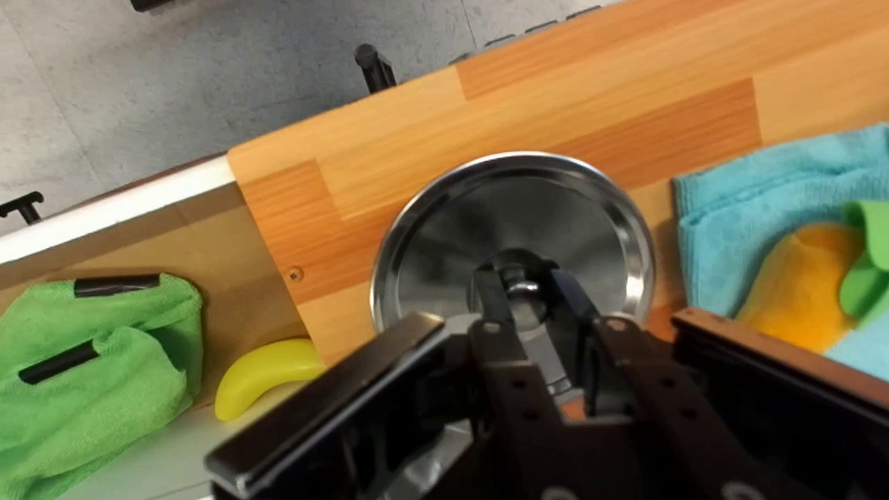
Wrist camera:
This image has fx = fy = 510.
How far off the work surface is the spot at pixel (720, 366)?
12.3 cm

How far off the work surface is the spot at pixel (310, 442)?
15.2 cm

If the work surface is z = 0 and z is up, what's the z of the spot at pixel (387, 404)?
13.5 cm

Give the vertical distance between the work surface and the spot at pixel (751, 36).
0.0 cm

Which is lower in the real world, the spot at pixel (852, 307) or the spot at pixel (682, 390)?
the spot at pixel (852, 307)

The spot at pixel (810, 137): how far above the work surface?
0.0 cm

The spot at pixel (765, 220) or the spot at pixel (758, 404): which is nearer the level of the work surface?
the spot at pixel (765, 220)

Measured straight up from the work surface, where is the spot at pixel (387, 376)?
13.4 cm

